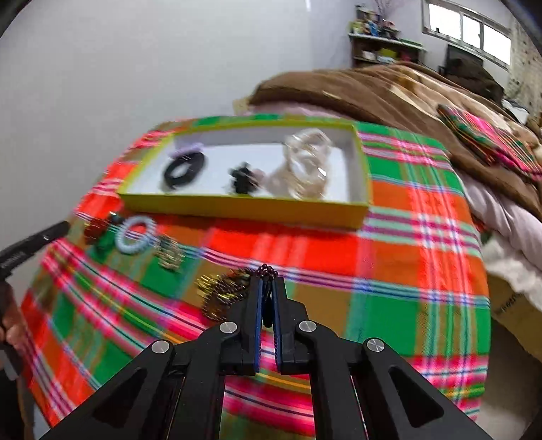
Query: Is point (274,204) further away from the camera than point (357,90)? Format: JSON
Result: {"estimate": false}
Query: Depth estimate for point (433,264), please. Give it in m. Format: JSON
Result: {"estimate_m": 0.148}
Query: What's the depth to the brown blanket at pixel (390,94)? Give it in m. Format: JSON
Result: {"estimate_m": 0.450}
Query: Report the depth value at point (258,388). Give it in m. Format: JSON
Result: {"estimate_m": 0.110}
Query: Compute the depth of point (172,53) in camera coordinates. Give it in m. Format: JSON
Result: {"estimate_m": 0.686}
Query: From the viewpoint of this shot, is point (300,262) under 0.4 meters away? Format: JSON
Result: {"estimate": true}
